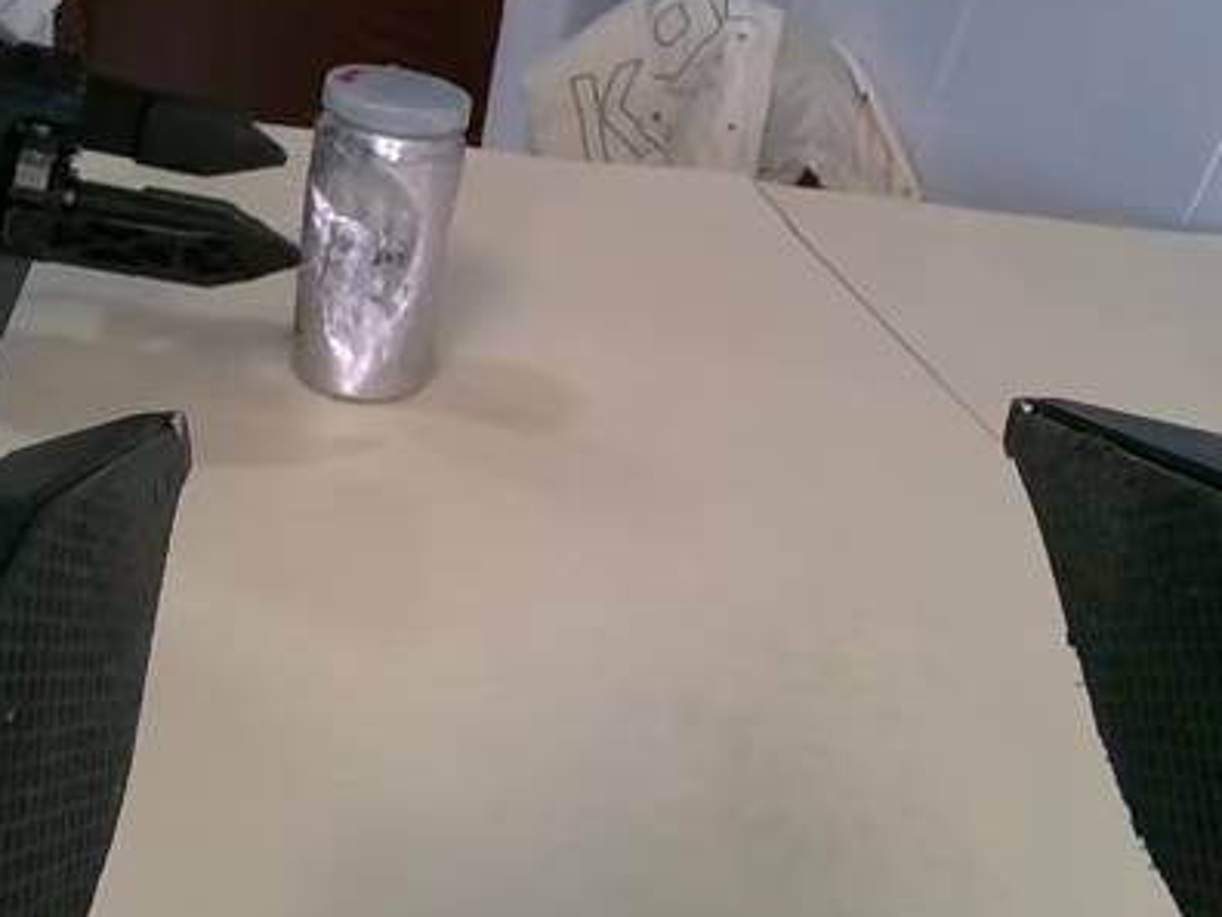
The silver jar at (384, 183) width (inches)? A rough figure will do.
2 inches
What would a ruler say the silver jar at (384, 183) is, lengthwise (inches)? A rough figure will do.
5 inches
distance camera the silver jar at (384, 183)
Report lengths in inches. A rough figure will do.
16 inches
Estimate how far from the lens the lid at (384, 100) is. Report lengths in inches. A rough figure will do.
15 inches
